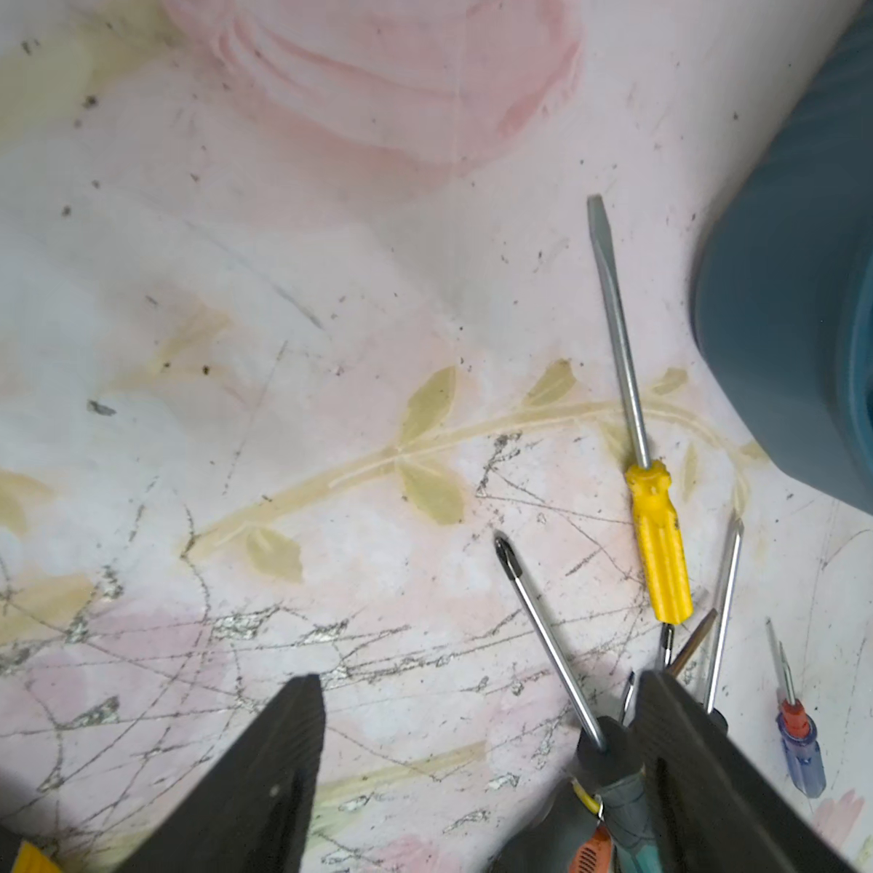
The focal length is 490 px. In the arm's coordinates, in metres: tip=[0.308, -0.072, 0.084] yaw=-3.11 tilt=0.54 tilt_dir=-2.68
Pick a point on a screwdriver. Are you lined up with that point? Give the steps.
Screwdriver: pixel (656, 516)
Going straight down, the gripper lands at: (376, 548)
Gap right in the picture ≈ 0.105 m
Gap up in the picture ≈ -0.006 m, ignoring height (the point only appears above the landing spot because of the viewpoint)
Picture right, in the arm's axes = (cos(yaw), sin(yaw)) = (cos(-3.11), sin(-3.11)) = (-1.000, -0.032)
Picture up, in the arm's axes = (-sin(yaw), cos(yaw)) = (0.032, -1.000)
Move = gap right × picture right + gap up × picture up = 0.105 × (-1.000, -0.032) + (-0.006) × (0.032, -1.000) = (-0.105, 0.003) m
Goal = tip + move = (0.308, -0.072) + (-0.105, 0.003) = (0.203, -0.069) m
Distance to move = √((-0.105)² + 0.003²) = 0.105 m
Lined up (within 0.02 m)? 0.105 ≥ 0.02, so no
